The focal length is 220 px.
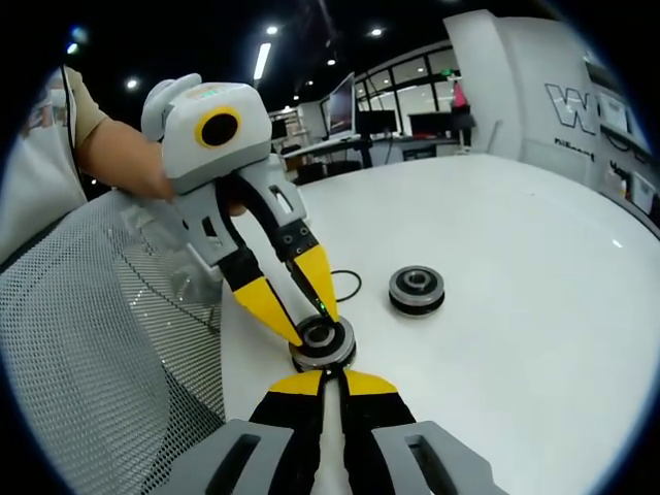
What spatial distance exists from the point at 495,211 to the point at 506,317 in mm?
222

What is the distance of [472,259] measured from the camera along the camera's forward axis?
0.186 meters

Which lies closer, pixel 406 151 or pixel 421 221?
pixel 421 221

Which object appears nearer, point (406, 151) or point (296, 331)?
point (296, 331)

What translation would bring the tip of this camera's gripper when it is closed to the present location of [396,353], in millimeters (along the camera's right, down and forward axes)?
(37, -3, 1)

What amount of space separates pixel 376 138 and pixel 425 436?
2.524 m

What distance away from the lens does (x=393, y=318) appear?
0.152m

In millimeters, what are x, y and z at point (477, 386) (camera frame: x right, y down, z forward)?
(84, 72, 90)

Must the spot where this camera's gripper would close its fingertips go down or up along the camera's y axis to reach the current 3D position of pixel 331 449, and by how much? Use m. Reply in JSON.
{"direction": "down", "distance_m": 0.036}

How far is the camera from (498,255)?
182 millimetres

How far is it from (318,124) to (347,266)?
453.4 centimetres

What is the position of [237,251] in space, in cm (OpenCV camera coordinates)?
(-5.7, -0.6, 12.1)

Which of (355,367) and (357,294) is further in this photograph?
(357,294)

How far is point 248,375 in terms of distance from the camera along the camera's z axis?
0.129m

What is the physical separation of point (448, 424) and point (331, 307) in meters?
0.099

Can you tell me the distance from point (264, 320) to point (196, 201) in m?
0.089

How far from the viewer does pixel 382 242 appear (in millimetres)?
243

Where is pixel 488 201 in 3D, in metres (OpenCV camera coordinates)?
(0.272, -0.105, 0.299)

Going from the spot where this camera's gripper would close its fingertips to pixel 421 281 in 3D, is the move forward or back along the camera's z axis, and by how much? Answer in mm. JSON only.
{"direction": "forward", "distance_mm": 28}

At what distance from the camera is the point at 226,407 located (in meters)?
0.107

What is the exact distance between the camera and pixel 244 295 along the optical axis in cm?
11.5

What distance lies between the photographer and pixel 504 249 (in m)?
0.186

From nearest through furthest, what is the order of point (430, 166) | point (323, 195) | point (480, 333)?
point (480, 333), point (323, 195), point (430, 166)

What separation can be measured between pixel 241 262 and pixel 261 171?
6.8 cm

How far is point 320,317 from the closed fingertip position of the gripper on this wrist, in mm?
32

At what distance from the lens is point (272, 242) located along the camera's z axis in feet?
0.451

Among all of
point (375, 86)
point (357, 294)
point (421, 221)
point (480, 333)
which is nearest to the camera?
point (480, 333)
